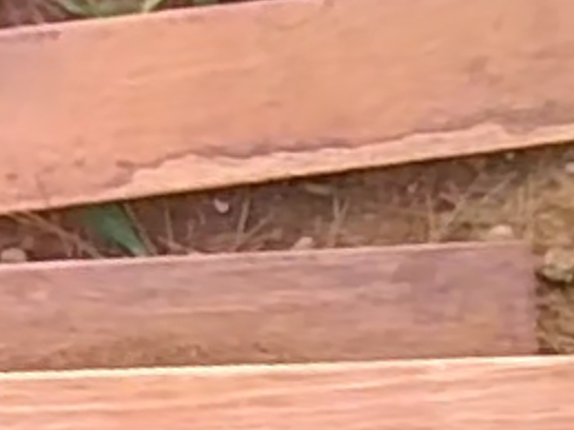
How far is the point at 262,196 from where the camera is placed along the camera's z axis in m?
0.490

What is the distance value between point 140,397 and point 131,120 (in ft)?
0.443

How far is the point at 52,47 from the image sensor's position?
18.77 inches

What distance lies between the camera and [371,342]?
0.464m

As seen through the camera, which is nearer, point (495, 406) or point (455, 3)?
point (495, 406)

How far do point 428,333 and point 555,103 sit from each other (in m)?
0.097

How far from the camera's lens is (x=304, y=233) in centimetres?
48.9

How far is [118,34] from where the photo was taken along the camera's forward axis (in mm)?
478

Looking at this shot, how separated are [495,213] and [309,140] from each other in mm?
77

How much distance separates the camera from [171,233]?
1.600ft

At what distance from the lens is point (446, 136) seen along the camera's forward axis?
0.477 metres

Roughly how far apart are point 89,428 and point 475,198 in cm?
18.6

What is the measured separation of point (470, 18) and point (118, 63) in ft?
0.422

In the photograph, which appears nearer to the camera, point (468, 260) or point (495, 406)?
point (495, 406)

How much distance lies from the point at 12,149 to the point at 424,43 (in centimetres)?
15.3

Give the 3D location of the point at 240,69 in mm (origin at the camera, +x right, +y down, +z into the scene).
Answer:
(-17, -52, 478)

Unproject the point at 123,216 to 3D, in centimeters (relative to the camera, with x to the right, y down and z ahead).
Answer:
(-6.0, 0.1, 48.5)

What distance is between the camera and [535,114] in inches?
18.87

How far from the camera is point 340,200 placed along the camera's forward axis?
489mm

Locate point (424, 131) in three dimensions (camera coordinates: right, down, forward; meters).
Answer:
(0.050, -0.030, 0.477)
